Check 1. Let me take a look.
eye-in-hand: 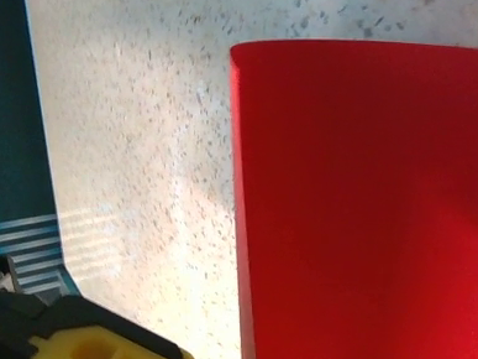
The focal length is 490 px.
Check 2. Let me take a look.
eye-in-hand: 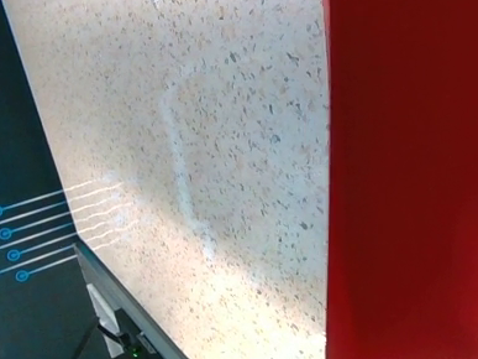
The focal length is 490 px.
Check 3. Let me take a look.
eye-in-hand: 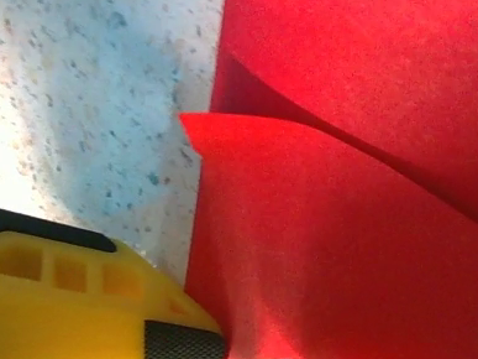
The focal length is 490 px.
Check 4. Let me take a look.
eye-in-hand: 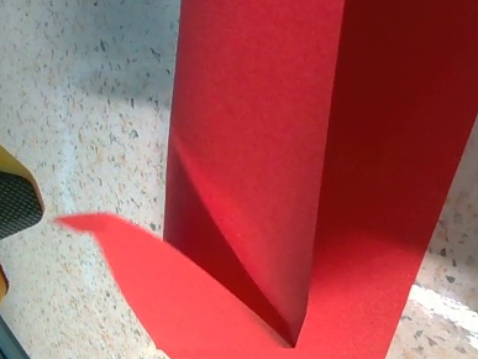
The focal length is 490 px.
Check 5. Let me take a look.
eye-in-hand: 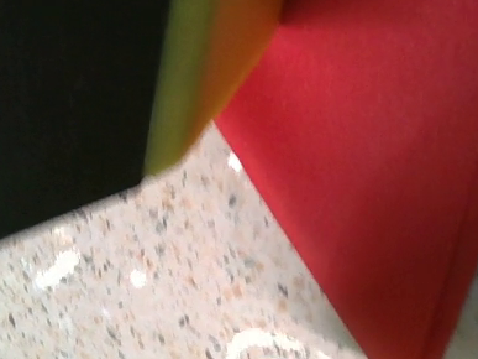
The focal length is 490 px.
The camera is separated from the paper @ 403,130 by 0.076 meters.
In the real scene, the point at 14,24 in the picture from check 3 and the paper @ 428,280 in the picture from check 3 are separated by 0.132 meters, point to point.
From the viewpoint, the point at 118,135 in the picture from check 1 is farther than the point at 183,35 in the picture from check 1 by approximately 0.123 meters.
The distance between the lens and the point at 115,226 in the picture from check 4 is 0.218 meters.
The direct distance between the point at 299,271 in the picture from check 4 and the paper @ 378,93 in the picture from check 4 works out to 0.052 meters.
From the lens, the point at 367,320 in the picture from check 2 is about 0.172 meters away.
